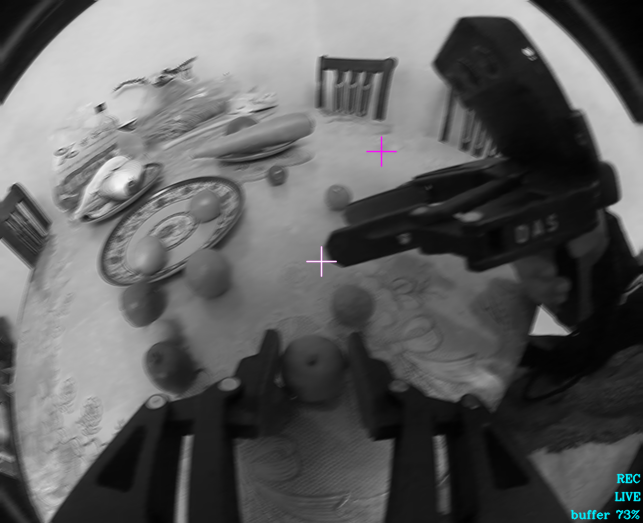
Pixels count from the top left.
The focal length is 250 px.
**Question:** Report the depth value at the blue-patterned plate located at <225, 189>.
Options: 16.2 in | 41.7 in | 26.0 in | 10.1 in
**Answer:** 10.1 in

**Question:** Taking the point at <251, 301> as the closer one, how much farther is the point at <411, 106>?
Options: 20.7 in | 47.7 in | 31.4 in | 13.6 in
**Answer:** 31.4 in

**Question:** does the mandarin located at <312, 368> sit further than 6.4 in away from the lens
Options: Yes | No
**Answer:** No

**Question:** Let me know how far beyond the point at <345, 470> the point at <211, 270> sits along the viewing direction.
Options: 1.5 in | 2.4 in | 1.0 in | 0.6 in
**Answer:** 2.4 in

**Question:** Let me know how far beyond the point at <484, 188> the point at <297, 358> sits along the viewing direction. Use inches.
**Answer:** 1.1 in

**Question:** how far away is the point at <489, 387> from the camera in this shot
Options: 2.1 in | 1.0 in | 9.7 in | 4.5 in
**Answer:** 4.5 in

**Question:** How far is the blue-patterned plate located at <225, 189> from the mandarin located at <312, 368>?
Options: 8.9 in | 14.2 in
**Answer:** 8.9 in

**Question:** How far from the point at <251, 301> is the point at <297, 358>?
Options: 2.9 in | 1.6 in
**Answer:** 2.9 in

